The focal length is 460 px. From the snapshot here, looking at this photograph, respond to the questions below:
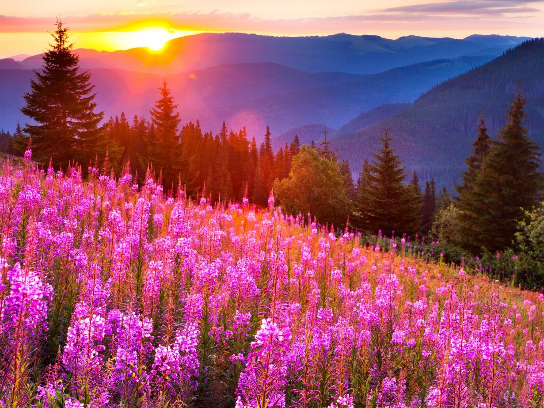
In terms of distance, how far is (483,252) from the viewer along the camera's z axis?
120 feet

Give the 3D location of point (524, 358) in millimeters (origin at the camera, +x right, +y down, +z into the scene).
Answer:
(4139, 2524, 7591)

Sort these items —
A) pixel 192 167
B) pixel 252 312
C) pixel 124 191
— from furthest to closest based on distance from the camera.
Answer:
1. pixel 192 167
2. pixel 124 191
3. pixel 252 312

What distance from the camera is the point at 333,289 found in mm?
7652

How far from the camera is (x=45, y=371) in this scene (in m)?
3.86

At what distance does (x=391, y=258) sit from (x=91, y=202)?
10.1m

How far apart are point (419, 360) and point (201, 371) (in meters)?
2.92

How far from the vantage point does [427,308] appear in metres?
9.42

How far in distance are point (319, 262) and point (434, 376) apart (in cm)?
398

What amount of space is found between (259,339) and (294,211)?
48.5 m

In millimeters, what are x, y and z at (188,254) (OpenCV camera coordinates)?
(-1144, 684, 6308)

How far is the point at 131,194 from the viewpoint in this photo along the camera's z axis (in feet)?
39.8

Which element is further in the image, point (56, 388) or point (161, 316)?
point (161, 316)

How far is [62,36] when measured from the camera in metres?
40.6

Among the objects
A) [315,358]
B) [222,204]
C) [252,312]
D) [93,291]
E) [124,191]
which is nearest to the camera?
[93,291]

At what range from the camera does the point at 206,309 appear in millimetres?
4966

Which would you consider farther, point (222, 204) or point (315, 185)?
point (315, 185)

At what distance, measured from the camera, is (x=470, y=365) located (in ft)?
16.3

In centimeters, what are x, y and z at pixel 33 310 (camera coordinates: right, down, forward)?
(-152, 67, 299)

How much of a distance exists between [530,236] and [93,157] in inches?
1397

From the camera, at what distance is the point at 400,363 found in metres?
5.59

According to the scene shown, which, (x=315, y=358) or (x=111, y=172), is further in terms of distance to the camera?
(x=111, y=172)

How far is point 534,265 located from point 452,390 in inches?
1023
